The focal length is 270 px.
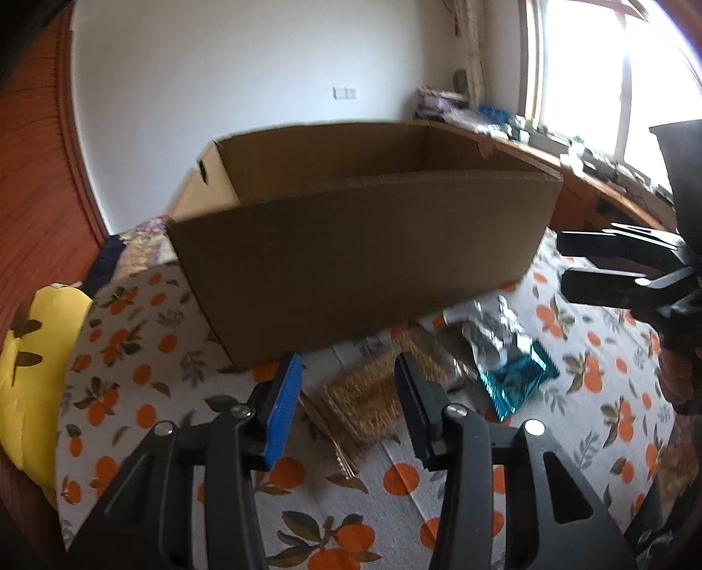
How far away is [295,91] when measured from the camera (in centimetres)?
144.2

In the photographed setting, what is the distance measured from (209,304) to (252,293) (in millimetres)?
25

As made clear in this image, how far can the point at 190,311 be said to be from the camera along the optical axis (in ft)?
0.73

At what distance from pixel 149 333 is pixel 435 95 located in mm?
2201

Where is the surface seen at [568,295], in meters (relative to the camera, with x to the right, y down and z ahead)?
(0.112, 0.002, 0.104)

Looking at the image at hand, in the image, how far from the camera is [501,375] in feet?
0.54

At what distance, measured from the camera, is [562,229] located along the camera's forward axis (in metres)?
1.03

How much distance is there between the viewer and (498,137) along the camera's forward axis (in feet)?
4.17

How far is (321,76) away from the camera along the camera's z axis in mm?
1421

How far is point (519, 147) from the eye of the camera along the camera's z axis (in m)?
1.14

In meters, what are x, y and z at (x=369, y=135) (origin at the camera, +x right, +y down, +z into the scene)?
(0.027, -0.209, 0.320)

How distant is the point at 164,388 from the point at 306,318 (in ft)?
0.42

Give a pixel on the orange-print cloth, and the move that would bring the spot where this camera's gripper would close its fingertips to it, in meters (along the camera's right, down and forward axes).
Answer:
(145, 342), offset (-0.187, 0.013, 0.063)

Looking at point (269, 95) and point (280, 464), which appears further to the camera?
point (269, 95)

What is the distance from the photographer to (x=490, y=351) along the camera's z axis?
0.17 meters

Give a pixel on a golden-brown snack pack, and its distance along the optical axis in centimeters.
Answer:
(369, 399), 14.8 centimeters

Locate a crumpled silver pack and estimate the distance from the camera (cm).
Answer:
[492,338], 17.8 cm

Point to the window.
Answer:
(614, 75)

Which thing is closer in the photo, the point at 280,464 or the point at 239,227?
the point at 239,227

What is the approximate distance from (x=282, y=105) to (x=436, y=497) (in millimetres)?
2003

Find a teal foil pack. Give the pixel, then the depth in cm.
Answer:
(518, 382), 15.8 cm

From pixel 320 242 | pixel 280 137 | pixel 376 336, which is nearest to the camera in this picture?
pixel 320 242

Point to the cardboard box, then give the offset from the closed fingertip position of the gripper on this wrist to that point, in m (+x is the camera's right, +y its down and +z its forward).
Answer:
(351, 263), offset (0.002, -0.050, 0.018)
